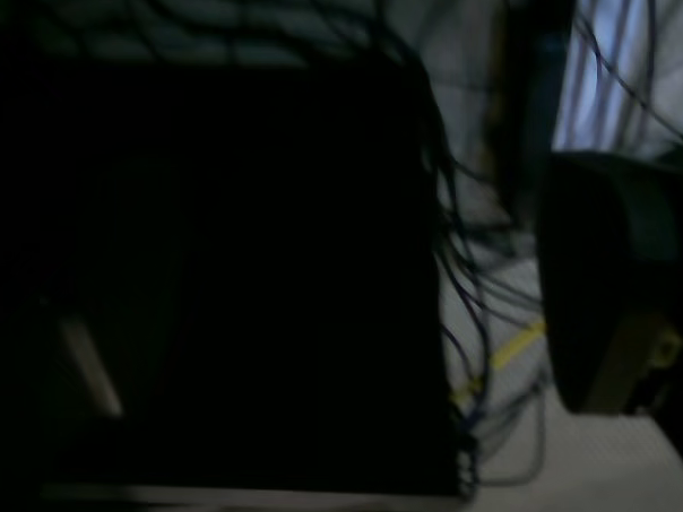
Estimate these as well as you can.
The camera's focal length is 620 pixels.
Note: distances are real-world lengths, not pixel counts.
Compute the norm of the vector from the spot at (641, 77) to the spot at (610, 136). Answer: about 6.6 cm
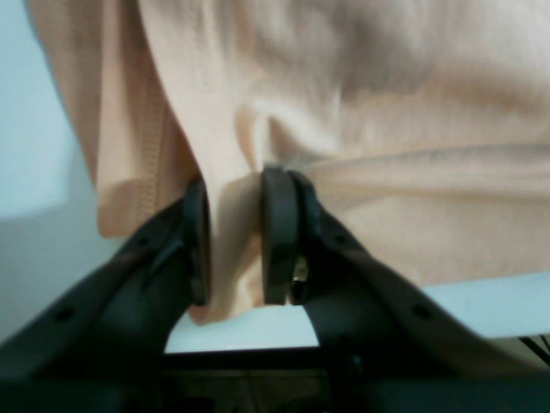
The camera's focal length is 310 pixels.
Compute the norm of the vector from the spot at (261, 76) to the spot at (364, 162). Answer: about 4.7 cm
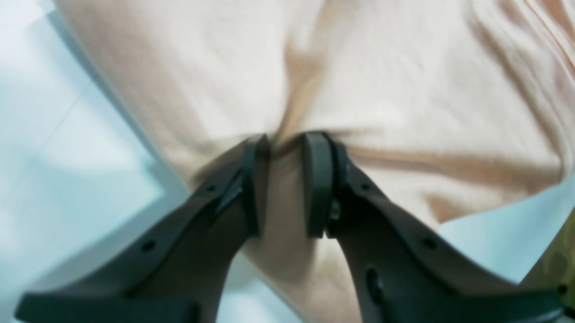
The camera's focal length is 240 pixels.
Compute the norm of the vector from the spot at (110, 212) to the spot at (444, 119). Answer: about 20.0 cm
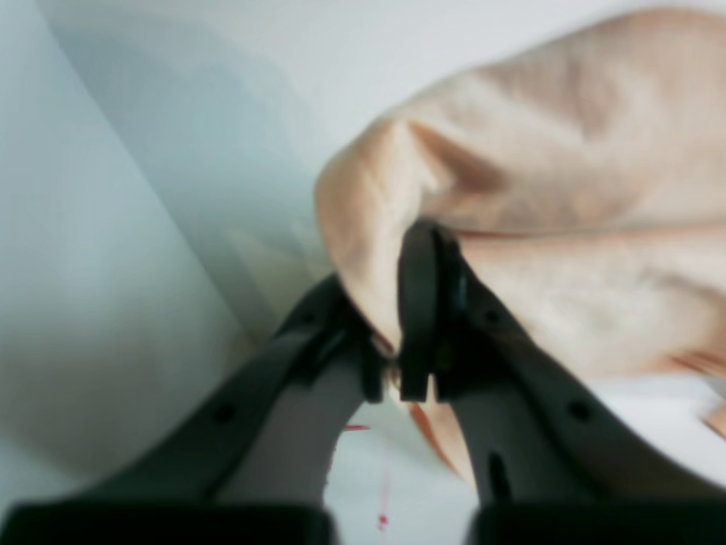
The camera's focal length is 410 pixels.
Compute the norm of the vector from the spot at (565, 406) to the spot at (441, 517). Answer: about 46.2 cm
